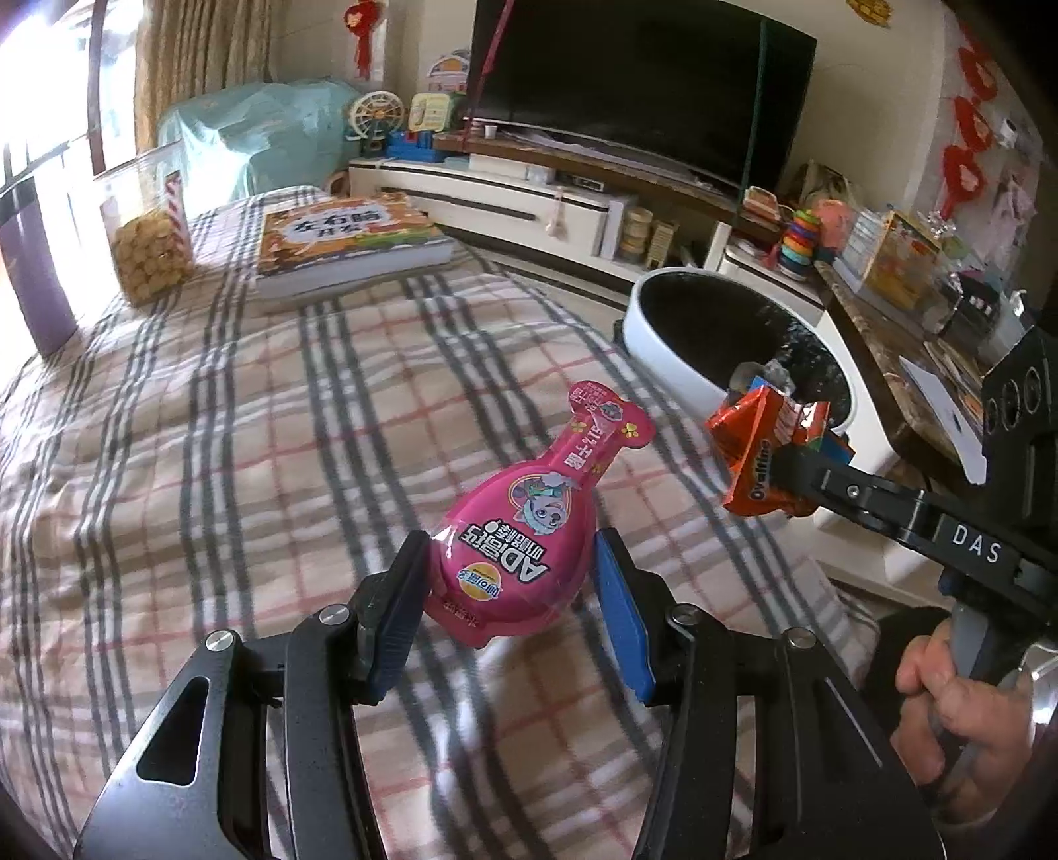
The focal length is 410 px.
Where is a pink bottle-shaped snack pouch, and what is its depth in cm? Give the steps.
Position in the image: (529, 523)
Edges: (494, 474), (590, 563)
Size in the image = √((590 - 494)² + (563 - 474)²) = 131 px
Actual size ≈ 3.9 cm
Depth = focal length × actual size / size in the image = 410 × 3.9 / 131 = 12.2 cm
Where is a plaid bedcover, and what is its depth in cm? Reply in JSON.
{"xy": [232, 464], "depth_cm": 16.7}
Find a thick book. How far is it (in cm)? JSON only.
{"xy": [344, 245], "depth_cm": 28.7}
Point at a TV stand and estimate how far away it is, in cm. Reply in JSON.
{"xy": [563, 199], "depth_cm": 121.1}
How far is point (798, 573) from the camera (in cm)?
15.9
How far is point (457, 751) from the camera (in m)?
0.103
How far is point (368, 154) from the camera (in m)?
1.438
